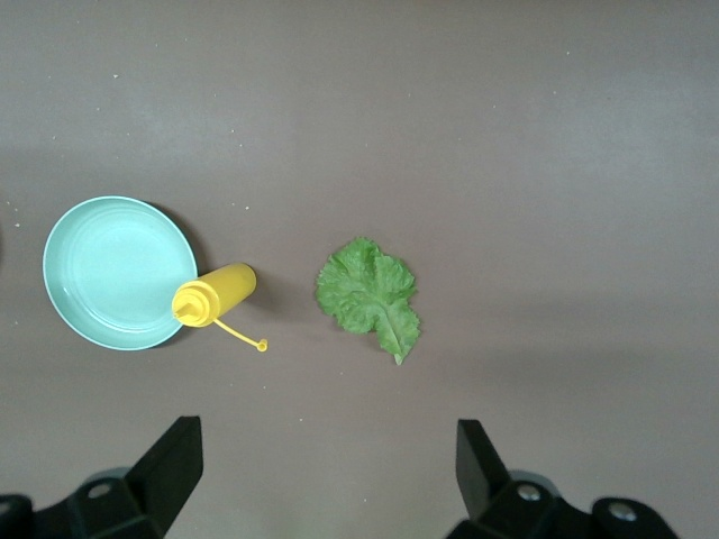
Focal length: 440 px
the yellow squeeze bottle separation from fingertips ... 0.291 m
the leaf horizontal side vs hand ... Right
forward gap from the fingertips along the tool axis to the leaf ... 0.388 m
